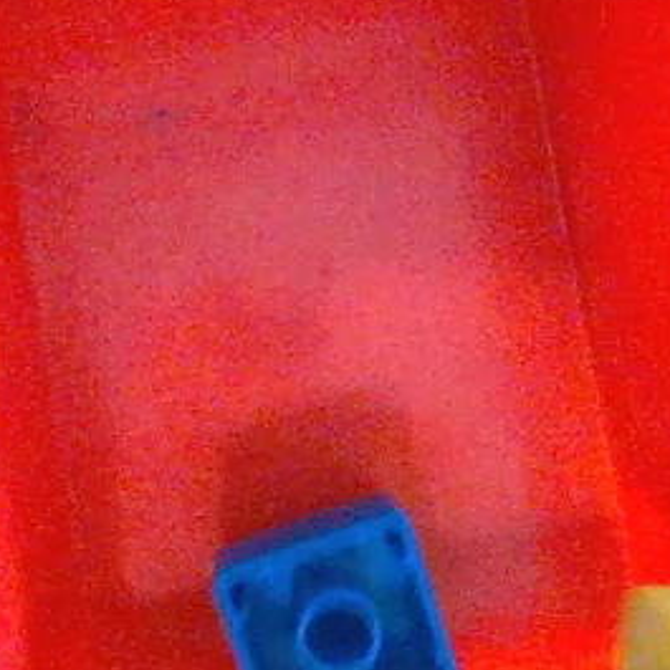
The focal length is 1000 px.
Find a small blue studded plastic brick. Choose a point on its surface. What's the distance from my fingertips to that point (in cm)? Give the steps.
Where the fingertips would meet: pixel (287, 644), depth ≈ 9.3 cm
Small blue studded plastic brick: pixel (335, 630), depth ≈ 15.6 cm
Ahead = object depth − fingertip depth = 15.6 − 9.3 = 6.3 cm
Right of the fingertips ≈ 0.8 cm
Down from the fingertips ≈ 2.2 cm
Total distance = √(ahead² + right² + down²) = √(6.3² + 0.8² + 2.2²) = 6.7 cm
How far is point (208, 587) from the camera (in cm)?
17.5
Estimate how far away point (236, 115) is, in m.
0.18
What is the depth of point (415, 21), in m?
0.18
